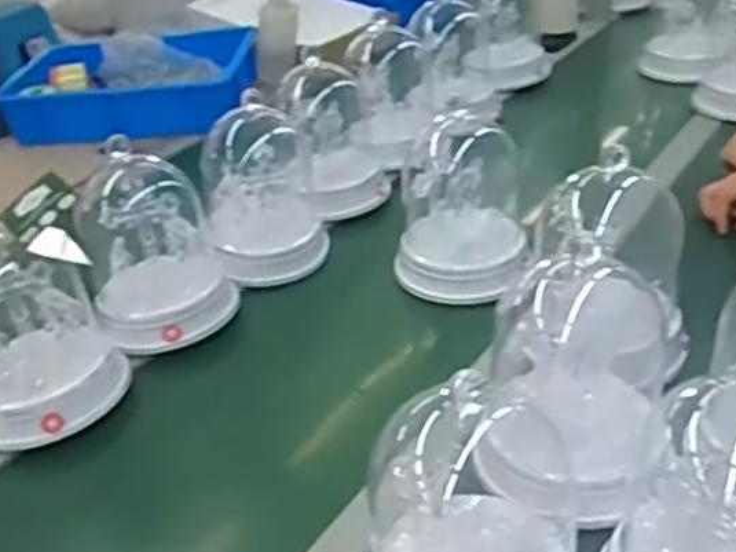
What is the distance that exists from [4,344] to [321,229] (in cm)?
38.5

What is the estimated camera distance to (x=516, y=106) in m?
1.438

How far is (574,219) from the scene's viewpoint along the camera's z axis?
72.4 cm

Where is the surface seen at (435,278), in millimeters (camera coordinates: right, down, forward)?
(76, 3, 947)

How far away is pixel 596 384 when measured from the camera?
0.672 m

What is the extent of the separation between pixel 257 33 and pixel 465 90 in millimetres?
418

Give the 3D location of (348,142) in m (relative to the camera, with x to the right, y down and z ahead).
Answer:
(-0.027, -0.186, 1.176)

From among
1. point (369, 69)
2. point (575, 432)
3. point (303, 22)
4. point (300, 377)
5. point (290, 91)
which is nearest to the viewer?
point (575, 432)

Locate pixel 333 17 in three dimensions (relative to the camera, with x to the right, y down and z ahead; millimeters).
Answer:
(-65, -487, 1585)

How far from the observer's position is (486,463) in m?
0.669

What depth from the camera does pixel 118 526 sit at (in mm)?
769

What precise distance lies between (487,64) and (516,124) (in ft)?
0.451

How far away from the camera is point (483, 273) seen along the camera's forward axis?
924 millimetres

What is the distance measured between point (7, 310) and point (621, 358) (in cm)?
56.2

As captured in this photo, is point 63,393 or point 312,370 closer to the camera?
point 63,393

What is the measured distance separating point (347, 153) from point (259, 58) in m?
0.496

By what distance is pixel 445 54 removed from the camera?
4.298ft

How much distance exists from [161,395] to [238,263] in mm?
184

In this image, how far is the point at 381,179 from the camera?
3.660 feet

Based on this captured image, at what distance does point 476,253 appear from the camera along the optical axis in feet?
3.047

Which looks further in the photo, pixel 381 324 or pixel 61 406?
pixel 381 324

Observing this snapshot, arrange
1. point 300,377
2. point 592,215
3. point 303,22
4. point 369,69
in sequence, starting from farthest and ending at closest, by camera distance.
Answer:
point 303,22
point 369,69
point 300,377
point 592,215

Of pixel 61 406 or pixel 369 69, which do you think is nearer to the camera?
pixel 61 406
